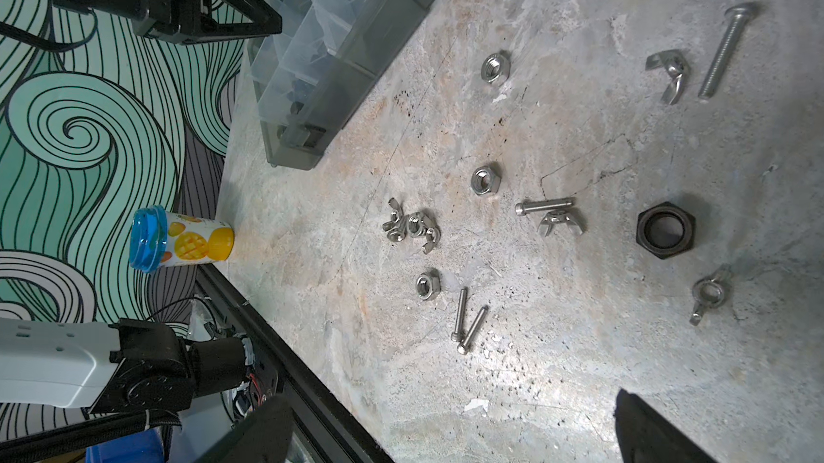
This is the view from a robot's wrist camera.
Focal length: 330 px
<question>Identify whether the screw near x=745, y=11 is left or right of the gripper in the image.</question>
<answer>Right.</answer>
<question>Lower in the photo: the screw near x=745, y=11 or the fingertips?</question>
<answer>The fingertips.</answer>
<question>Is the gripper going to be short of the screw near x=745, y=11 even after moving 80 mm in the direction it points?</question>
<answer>Yes.</answer>
